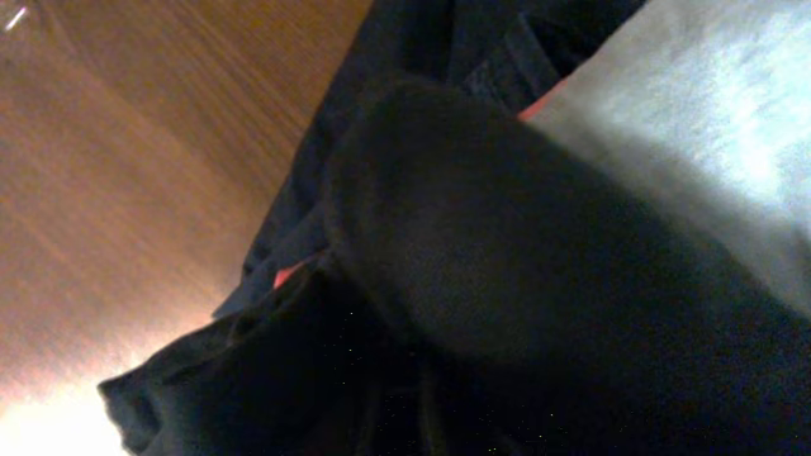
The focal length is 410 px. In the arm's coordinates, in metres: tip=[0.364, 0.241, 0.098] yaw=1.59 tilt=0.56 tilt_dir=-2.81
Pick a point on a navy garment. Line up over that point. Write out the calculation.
Navy garment: at (460, 46)
Where the gripper would land: (446, 313)
Offset right in the image ~ 0.007 m
Offset up in the image ~ 0.129 m
Image right, in the arm's axes = (cos(yaw), sin(yaw)) = (cos(1.59), sin(1.59)) = (-0.019, 1.000)
Image up, in the arm's axes = (-sin(yaw), cos(yaw)) = (-1.000, -0.019)
Move = offset right * image right + offset up * image up = 0.007 * (-0.019, 1.000) + 0.129 * (-1.000, -0.019) = (-0.129, 0.005) m
Goal = tip + move = (0.364, 0.241) + (-0.129, 0.005) = (0.235, 0.246) m
Length of the move = sqrt((-0.129)**2 + 0.005**2) = 0.129 m
Lined up before the move (within 0.02 m)? 0.129 >= 0.02, so no
